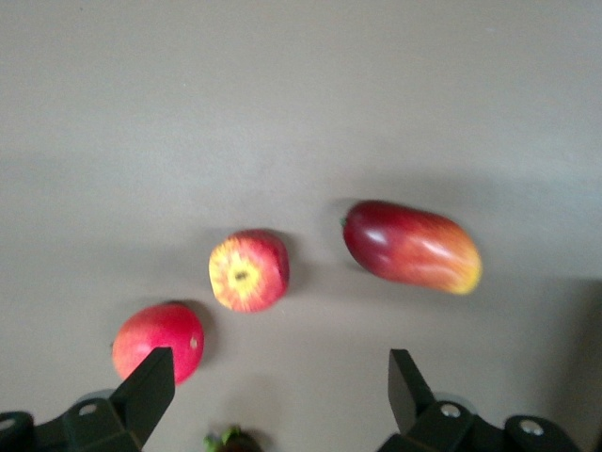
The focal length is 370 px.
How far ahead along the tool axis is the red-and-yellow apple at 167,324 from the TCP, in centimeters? The red-and-yellow apple at 167,324: 15.1 centimeters.
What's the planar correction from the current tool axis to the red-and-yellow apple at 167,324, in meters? You'd move 0.109 meters left and 0.034 meters down.
